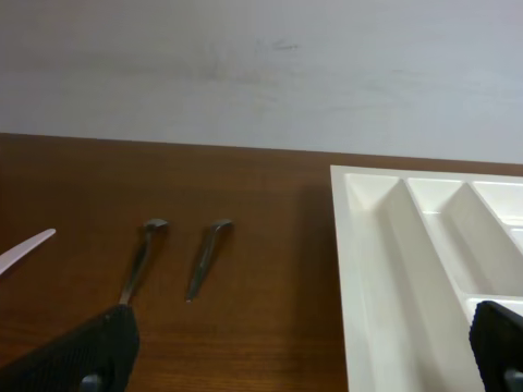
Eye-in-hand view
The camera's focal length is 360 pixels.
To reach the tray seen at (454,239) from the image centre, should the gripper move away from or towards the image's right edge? Towards.
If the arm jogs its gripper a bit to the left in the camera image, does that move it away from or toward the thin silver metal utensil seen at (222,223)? Toward.
